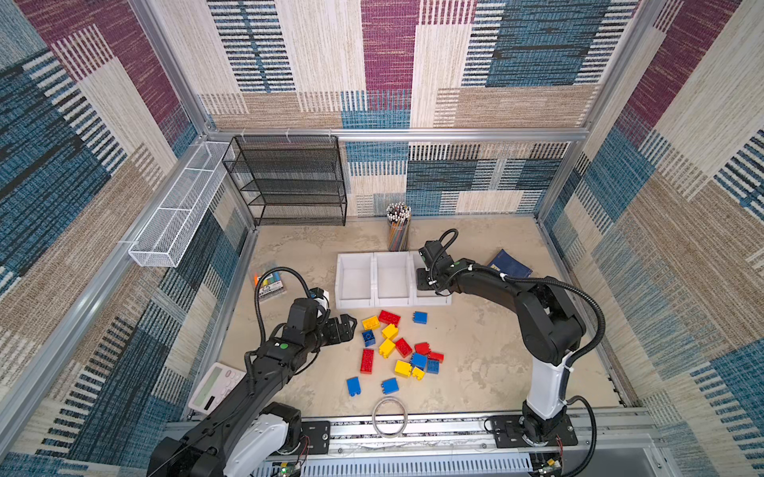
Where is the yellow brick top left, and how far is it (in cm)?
(372, 324), 93.2 cm
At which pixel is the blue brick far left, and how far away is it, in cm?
(353, 386), 81.8 cm
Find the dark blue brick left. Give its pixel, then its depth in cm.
(369, 336), 87.5 cm
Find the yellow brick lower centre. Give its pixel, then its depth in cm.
(388, 346), 87.1 cm
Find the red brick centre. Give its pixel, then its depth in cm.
(401, 346), 88.4 cm
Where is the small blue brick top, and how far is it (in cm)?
(418, 317), 94.5 cm
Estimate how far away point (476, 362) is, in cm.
86.8
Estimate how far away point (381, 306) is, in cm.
94.2
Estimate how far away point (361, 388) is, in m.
0.823
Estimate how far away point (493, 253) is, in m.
1.115
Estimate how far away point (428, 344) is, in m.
0.895
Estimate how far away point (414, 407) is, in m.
0.794
